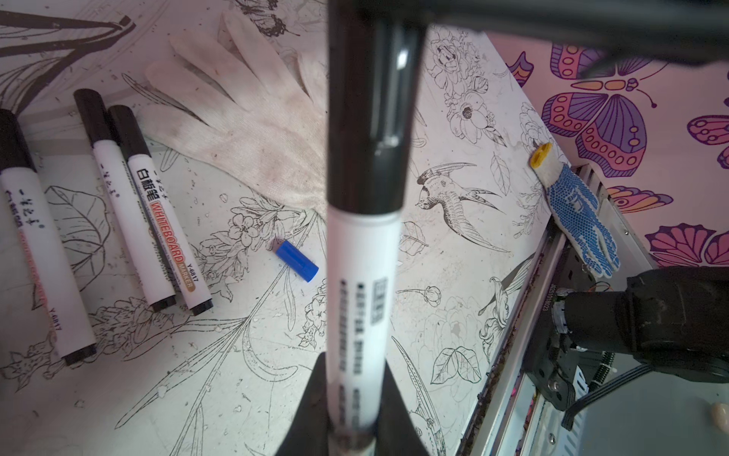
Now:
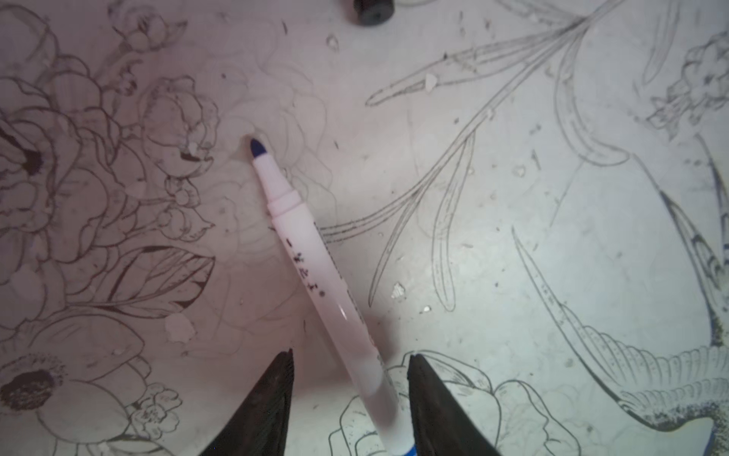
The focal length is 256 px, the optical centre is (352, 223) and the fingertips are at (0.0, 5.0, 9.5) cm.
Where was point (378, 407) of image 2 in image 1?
out of view
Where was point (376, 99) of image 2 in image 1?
[123, 421]
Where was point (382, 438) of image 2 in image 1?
out of view
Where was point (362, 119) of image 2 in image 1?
[115, 439]
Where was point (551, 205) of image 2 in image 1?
[264, 416]
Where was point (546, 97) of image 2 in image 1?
[239, 362]
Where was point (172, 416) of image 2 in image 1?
out of view
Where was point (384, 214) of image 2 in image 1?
out of view
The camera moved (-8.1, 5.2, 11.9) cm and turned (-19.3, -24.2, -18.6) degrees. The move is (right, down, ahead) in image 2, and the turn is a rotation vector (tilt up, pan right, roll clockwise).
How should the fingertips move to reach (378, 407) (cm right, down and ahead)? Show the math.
Match in image 1: out of view, so can't triangulate
Estimated depth ≈ 10.2 cm
Right of the camera ≈ 1.0 cm
Down from the camera ≈ 6.9 cm
From the fingertips = (right, down, depth) − fingertips = (1.0, 6.9, 10.2) − (0.0, 5.0, 9.5) = (1.0, 1.9, 0.7) cm
Between the fingers? no
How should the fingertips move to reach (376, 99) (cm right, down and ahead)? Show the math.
Match in image 1: (123, 421)
Lens distortion: small, but non-square pixels can throw off triangulation
Estimated depth ≈ 9.2 cm
Right of the camera ≈ 0.9 cm
Down from the camera ≈ -4.2 cm
From the fingertips = (right, down, depth) − fingertips = (0.9, -4.2, 9.2) − (0.0, 5.0, 9.5) = (0.9, -9.2, -0.3) cm
Between the fingers? no
